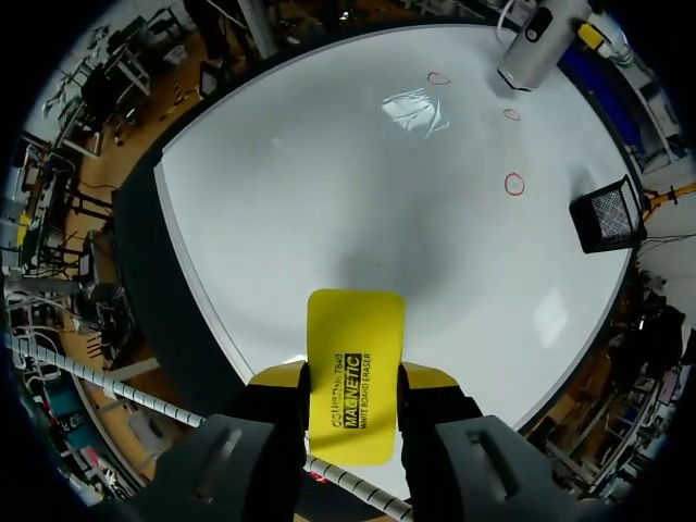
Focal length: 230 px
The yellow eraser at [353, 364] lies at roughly 0.10 m from the camera.
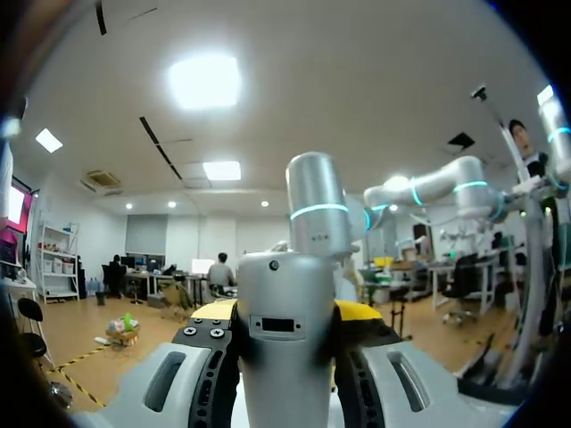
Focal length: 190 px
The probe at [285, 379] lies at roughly 0.06 m from the camera.
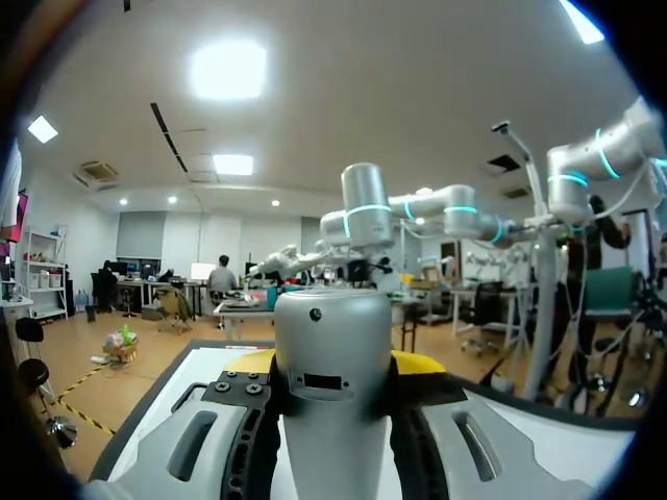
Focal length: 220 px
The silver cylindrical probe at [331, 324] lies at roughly 0.07 m from the camera.
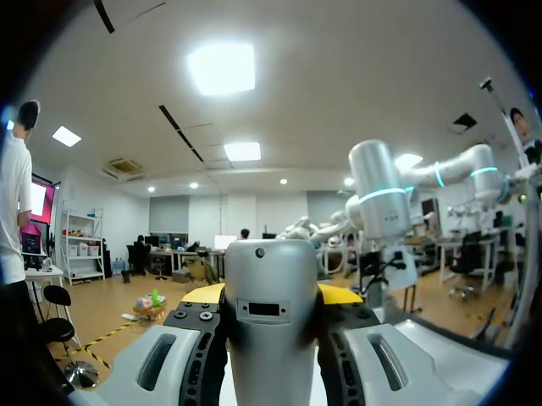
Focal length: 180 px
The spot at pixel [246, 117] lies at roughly 2.15 m from the camera.
